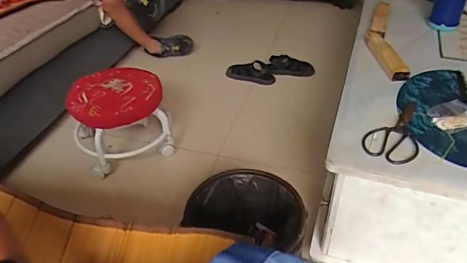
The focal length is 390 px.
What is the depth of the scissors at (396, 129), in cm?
78.3
